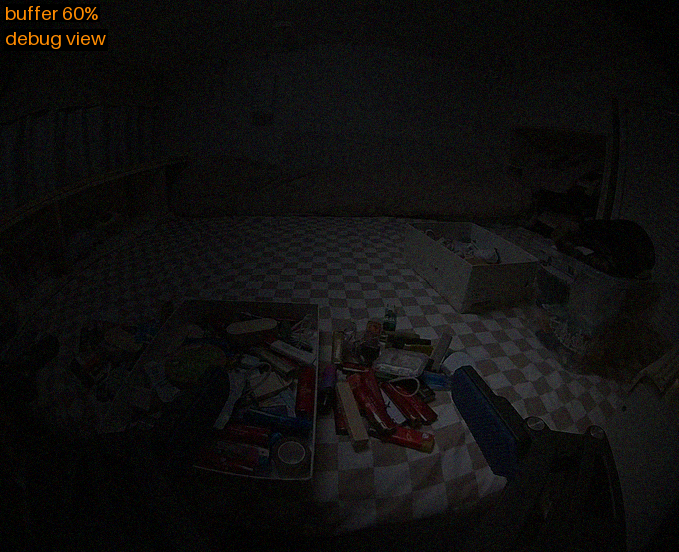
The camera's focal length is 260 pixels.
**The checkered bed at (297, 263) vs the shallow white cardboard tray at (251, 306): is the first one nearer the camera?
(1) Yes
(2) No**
(2) No

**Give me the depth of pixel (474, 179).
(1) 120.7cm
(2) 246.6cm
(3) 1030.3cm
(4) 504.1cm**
(1) 120.7cm

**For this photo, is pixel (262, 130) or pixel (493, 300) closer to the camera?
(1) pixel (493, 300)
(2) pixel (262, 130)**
(1) pixel (493, 300)

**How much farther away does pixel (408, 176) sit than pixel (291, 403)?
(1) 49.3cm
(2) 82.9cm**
(2) 82.9cm

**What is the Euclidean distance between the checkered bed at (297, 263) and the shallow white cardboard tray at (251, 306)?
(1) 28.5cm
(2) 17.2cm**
(1) 28.5cm

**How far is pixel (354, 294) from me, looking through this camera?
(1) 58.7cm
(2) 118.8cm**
(1) 58.7cm

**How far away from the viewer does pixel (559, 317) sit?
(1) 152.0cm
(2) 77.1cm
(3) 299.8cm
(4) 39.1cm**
(4) 39.1cm

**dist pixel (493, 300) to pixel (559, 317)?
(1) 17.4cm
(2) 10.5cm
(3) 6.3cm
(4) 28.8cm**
(1) 17.4cm

